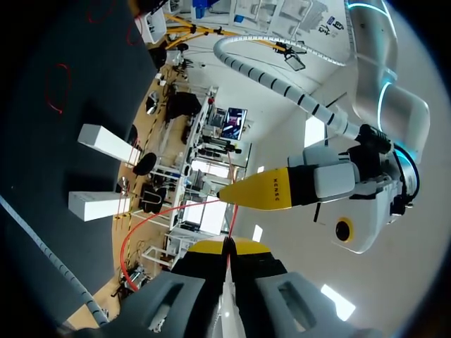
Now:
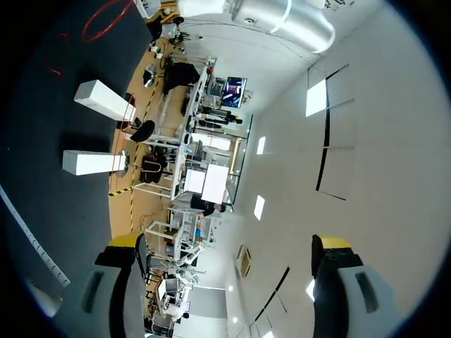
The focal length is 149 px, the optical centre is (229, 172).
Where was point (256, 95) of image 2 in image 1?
[255, 124]
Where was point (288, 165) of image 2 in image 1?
hidden
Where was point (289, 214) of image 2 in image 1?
[287, 244]
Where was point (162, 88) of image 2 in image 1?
[164, 116]
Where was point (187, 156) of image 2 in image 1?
[186, 186]
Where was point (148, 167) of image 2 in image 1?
[148, 198]
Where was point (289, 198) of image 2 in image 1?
[287, 229]
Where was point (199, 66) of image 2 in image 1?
[201, 96]
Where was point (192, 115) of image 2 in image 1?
[192, 147]
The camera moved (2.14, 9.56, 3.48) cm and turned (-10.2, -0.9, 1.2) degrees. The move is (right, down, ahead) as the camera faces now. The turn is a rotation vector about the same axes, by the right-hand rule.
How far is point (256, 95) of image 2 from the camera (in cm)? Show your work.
In image 1: (255, 124)
Lens distortion: too large to triangulate
Estimated depth ≈ 424.4 cm
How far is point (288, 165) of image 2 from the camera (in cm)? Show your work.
In image 1: hidden, so can't triangulate
Estimated depth ≈ 279.2 cm
